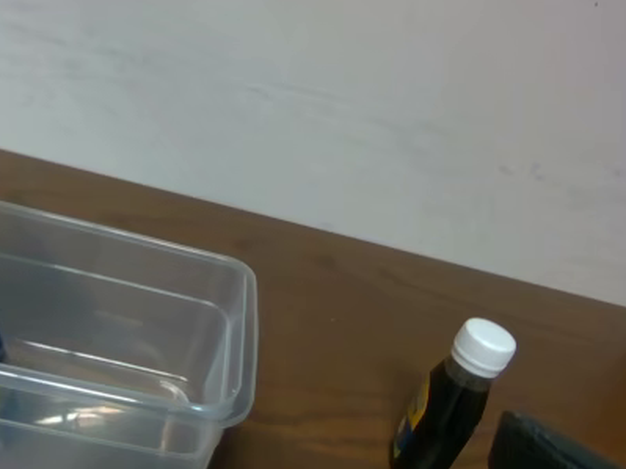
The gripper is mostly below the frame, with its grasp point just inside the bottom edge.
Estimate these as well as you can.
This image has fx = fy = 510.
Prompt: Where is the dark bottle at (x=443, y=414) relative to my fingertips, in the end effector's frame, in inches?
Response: The fingertips will meet the dark bottle at (x=443, y=414) after a gripper-frame move of 4.6 inches to the right, 5.2 inches down and 6.3 inches forward.

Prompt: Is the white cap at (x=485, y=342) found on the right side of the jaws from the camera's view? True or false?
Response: true

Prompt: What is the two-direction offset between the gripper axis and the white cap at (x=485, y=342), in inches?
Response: The in-plane displacement from the gripper axis to the white cap at (x=485, y=342) amounts to 5.3 inches to the right and 3.3 inches down.

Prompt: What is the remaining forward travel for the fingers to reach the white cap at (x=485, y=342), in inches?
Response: The axial distance from the jaws to the white cap at (x=485, y=342) is 6.5 inches.

